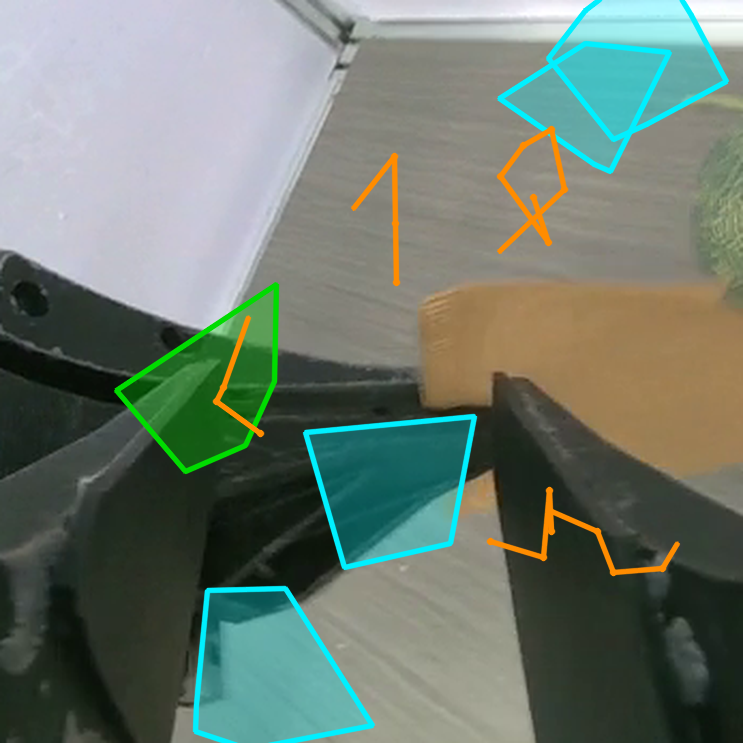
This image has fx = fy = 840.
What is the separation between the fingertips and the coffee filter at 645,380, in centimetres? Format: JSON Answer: {"value_cm": 8}
